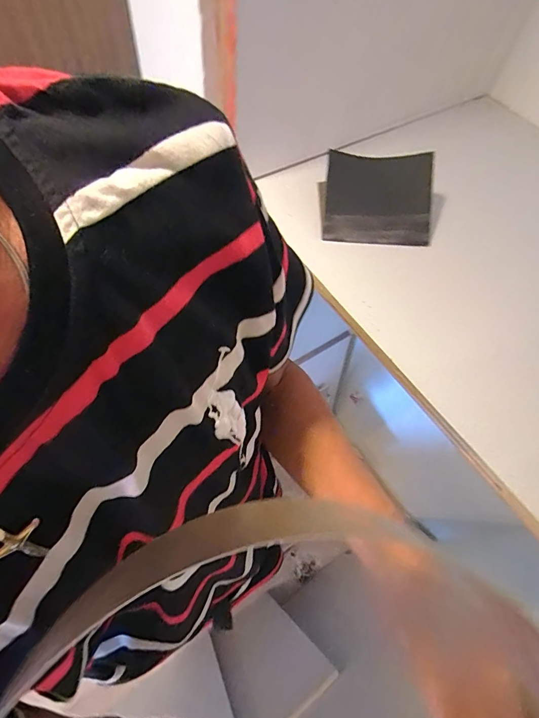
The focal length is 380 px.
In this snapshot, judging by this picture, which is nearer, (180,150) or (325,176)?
(180,150)

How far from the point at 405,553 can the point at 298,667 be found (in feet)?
3.623

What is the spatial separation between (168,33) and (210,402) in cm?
45.3

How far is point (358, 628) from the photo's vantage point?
1.052 meters

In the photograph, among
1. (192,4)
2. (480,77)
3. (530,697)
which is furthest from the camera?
(480,77)

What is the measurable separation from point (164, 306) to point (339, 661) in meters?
1.206

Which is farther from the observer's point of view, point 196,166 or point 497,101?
point 497,101

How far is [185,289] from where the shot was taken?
0.187m

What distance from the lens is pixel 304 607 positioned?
117.4 centimetres

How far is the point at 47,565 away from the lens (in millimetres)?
172

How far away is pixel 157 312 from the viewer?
0.174 m

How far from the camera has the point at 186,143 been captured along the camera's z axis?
18.2cm

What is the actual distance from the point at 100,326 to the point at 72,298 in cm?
1.5

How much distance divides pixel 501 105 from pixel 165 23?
576 mm

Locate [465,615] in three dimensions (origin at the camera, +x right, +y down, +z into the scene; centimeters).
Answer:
(10.3, 13.6, 20.2)

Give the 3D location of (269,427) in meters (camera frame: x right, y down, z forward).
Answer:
(0.000, 0.064, 0.355)

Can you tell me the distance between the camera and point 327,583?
3.823ft

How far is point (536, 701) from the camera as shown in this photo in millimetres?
169

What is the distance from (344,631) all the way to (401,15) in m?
1.277

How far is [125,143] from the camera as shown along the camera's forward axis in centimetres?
16.6

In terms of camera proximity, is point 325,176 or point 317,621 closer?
point 325,176

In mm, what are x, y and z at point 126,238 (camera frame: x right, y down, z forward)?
(-59, -50, 158)

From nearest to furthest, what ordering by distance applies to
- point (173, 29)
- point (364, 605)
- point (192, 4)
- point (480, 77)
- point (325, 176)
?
point (192, 4) < point (173, 29) < point (325, 176) < point (480, 77) < point (364, 605)
